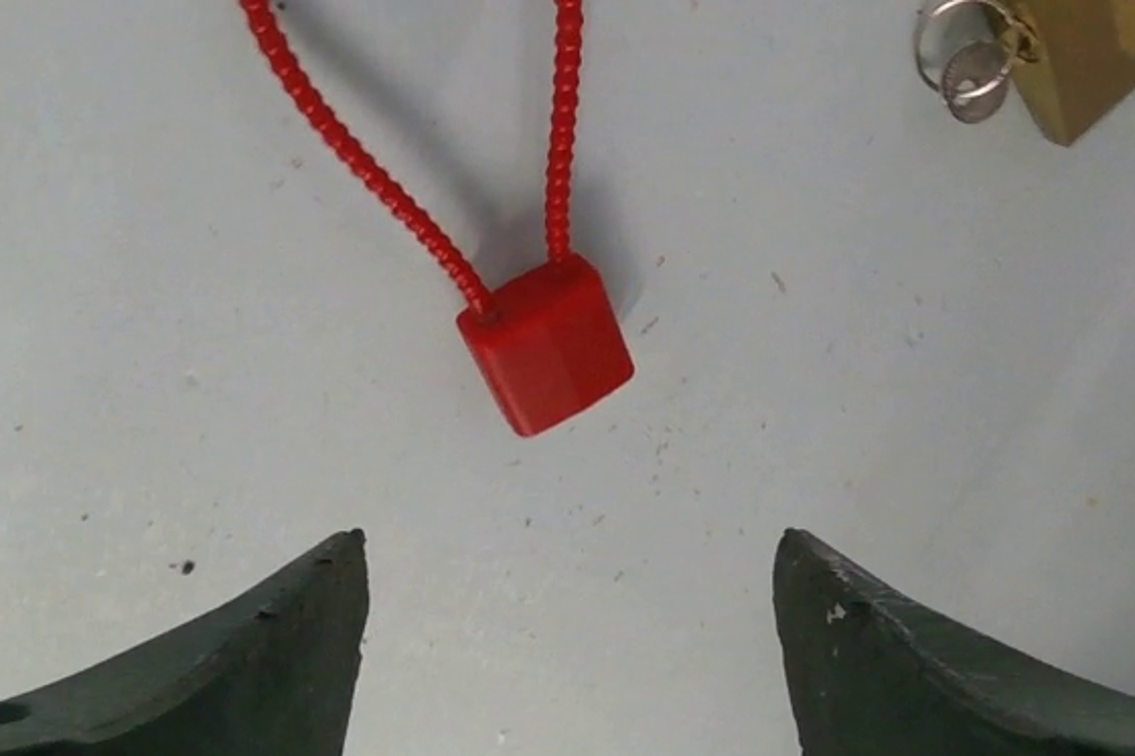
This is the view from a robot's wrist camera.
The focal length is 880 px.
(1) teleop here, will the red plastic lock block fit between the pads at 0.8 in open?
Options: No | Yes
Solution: No
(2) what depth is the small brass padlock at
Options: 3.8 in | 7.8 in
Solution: 7.8 in
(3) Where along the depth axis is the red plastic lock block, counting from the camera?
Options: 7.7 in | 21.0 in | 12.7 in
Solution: 7.7 in
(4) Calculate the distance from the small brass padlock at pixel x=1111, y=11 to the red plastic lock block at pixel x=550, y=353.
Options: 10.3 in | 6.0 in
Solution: 6.0 in
